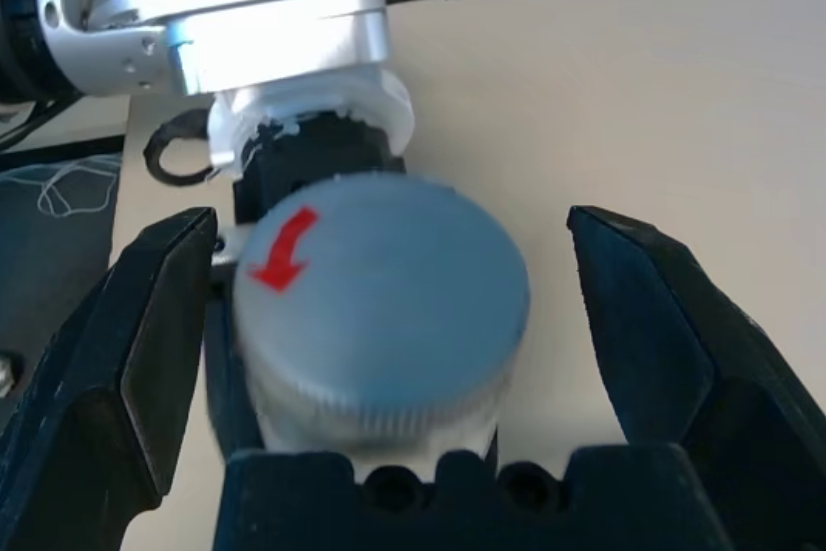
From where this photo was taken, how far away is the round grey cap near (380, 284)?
It's about 0.107 metres away.

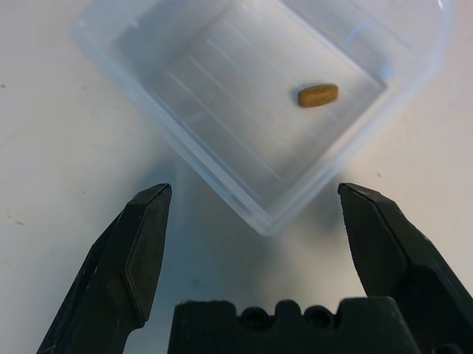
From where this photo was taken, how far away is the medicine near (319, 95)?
It's about 0.142 metres away.

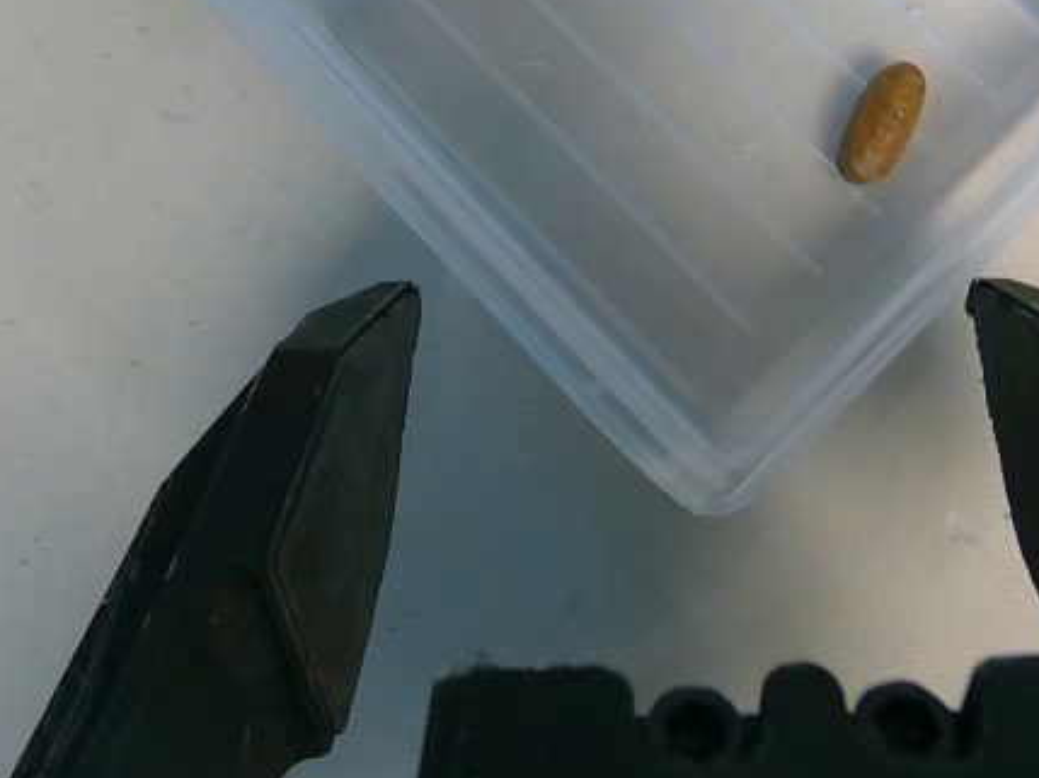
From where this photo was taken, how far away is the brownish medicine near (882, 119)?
It's about 0.144 metres away.

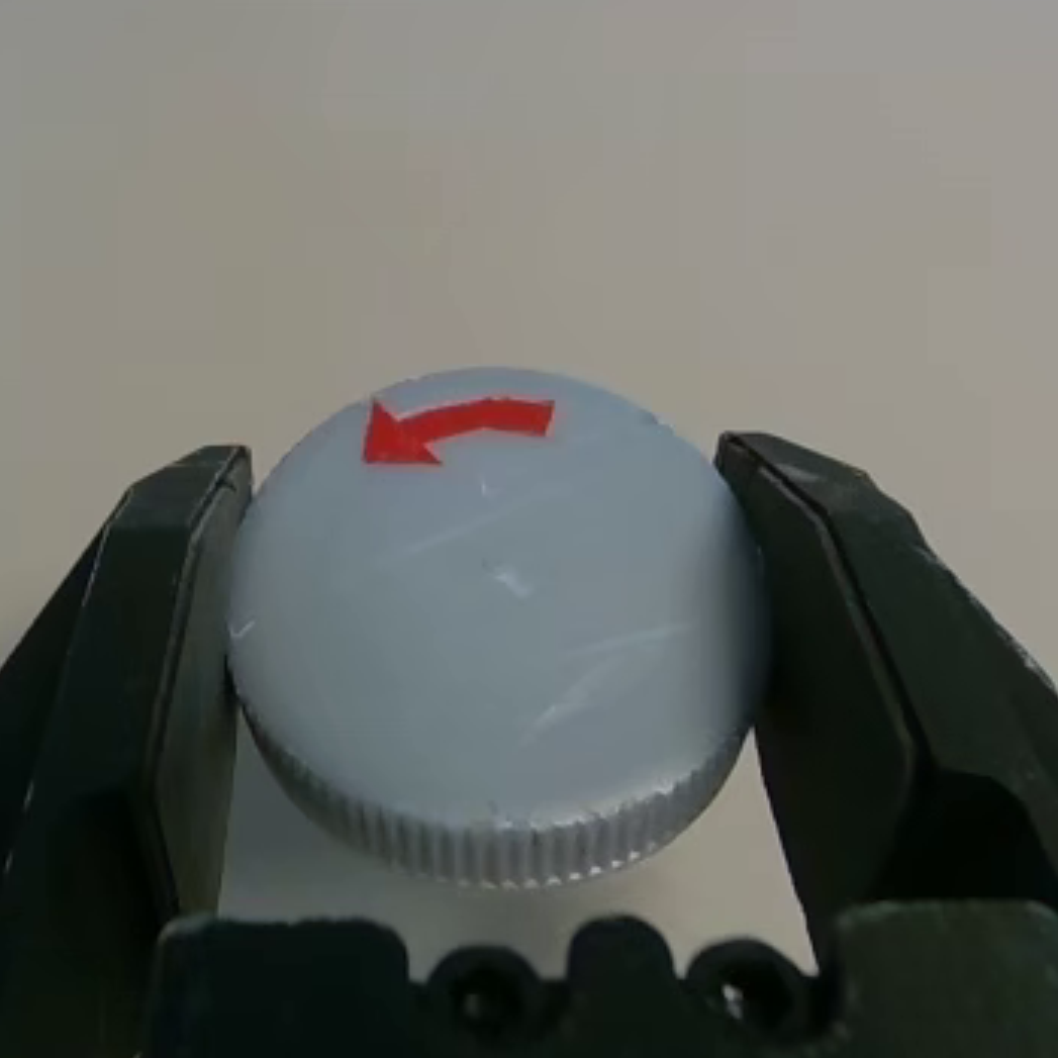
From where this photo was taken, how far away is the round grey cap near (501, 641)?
It's about 0.100 metres away.

